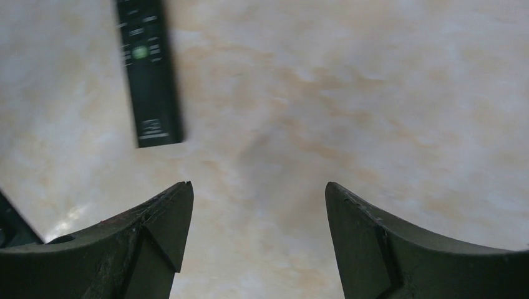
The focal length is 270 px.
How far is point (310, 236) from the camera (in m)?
0.205
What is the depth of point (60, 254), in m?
0.054
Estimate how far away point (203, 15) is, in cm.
20.3
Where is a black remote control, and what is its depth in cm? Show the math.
Location: (142, 26)
Edges: (127, 74), (172, 67)
Size in pixels = sqrt((172 - 127)^2 + (74 - 67)^2) = 46 px
Real size ≈ 3.5 cm
Depth = focal length * real size / size in pixels = 270 * 3.5 / 46 = 20.5 cm
